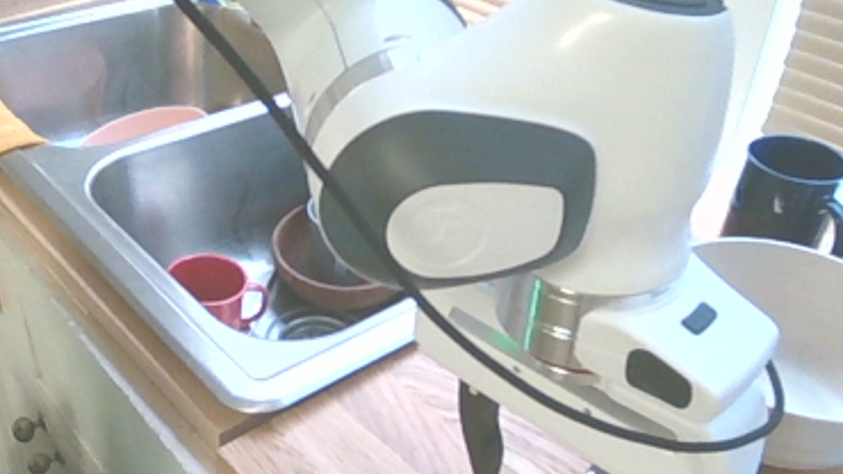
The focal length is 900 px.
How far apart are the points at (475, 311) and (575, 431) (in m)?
0.082
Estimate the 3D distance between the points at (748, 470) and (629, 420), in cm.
5.6
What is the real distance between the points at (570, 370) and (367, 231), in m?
0.152
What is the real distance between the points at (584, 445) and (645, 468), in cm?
3.5
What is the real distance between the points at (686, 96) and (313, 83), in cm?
15.4
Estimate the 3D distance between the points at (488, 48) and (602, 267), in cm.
11.1
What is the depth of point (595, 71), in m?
0.335
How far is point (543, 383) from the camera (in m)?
0.474
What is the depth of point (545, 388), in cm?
47.5
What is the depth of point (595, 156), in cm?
34.9
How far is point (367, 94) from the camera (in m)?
0.353
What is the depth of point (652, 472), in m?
0.442
